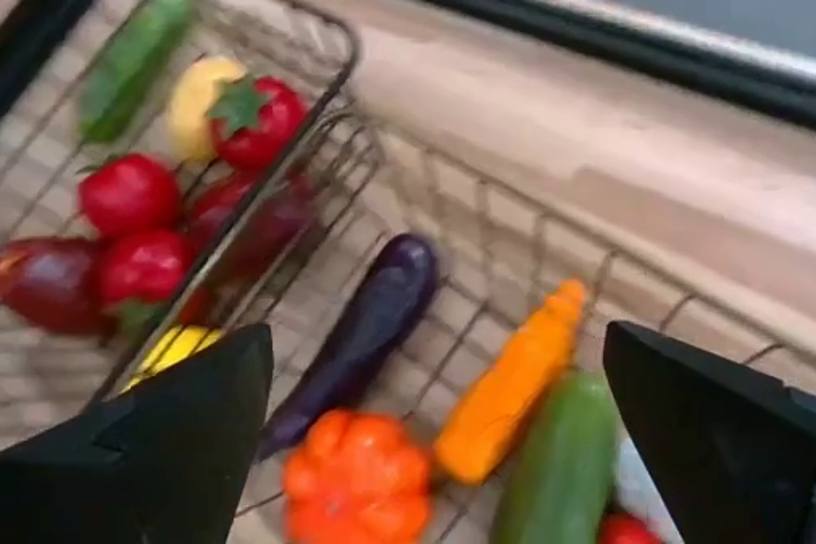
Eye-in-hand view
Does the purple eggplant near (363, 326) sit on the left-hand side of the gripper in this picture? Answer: yep
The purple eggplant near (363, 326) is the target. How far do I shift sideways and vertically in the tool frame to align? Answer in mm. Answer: left 30 mm, then down 90 mm
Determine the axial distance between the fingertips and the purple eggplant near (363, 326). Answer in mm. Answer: 176 mm
